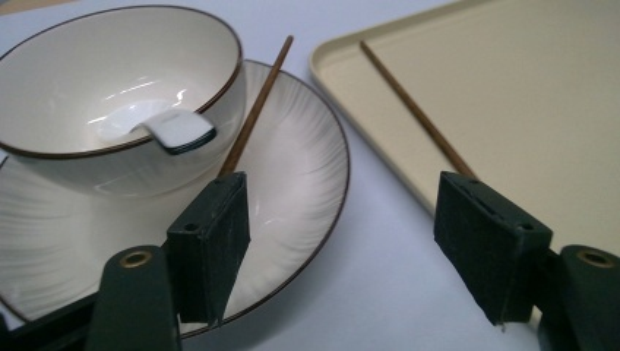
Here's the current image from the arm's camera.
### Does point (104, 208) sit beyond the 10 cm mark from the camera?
yep

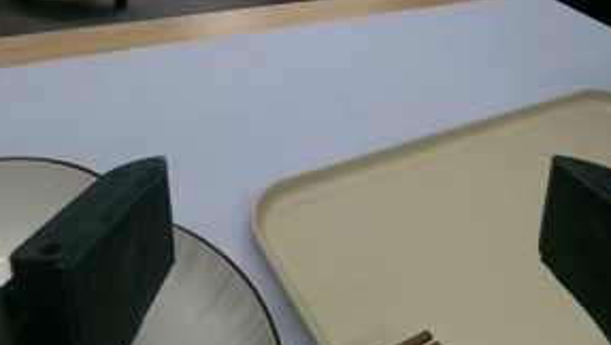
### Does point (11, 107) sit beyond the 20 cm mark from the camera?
yep

